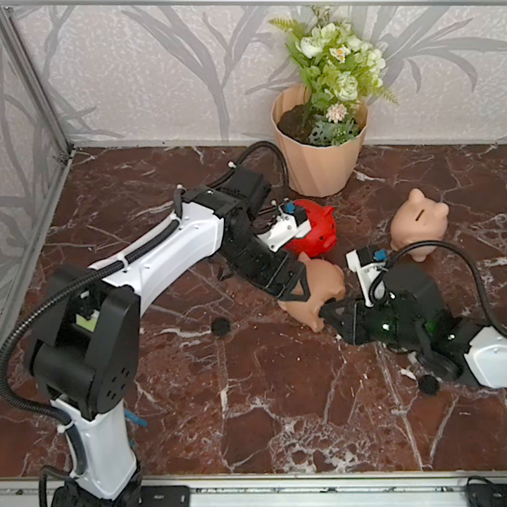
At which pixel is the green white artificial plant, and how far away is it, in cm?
(338, 85), 94.0 cm
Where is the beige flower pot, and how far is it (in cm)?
(321, 146), 98.0 cm
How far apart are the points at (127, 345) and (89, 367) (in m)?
0.038
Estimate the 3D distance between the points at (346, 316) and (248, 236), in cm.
19.4
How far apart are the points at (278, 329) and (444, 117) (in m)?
0.643
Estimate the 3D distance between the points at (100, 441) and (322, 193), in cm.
67.3
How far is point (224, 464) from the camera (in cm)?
79.8
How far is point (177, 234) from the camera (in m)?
0.593
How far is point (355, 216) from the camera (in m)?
1.102
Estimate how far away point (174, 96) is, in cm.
116.6
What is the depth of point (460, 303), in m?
0.971
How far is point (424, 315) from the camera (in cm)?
67.6
